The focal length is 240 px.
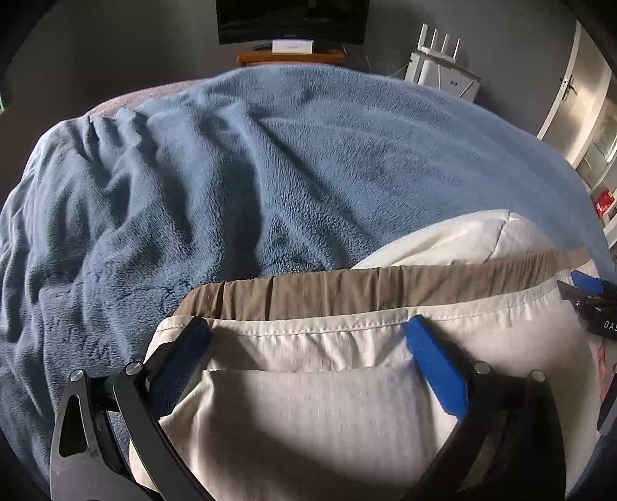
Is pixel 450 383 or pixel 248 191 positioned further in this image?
pixel 248 191

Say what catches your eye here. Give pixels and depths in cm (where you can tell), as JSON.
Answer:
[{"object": "wooden shelf", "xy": [289, 58], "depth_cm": 73.8}, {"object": "door", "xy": [570, 96]}, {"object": "brown elastic waistband", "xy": [347, 292], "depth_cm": 11.6}, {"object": "blue fleece blanket", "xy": [231, 173], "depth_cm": 20.4}, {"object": "dark TV", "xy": [289, 19]}]

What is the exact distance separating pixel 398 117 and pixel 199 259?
294mm

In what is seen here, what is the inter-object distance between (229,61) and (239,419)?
56.59 inches

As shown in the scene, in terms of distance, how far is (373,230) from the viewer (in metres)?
0.199

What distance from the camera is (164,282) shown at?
6.01 inches

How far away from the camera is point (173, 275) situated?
15.6 cm

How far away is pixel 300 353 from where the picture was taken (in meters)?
0.105

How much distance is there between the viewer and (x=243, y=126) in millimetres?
240

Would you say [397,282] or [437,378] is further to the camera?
[397,282]

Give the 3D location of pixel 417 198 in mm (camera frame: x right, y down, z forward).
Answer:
(111, -55, 218)

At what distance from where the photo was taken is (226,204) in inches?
7.35

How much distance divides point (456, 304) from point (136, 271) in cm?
22.0

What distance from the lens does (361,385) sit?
95mm

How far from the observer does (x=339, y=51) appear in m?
0.806

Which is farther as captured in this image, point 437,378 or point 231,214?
point 231,214

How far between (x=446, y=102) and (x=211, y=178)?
0.351 metres

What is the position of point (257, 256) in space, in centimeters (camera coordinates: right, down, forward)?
(-3.7, 0.2, 17.3)
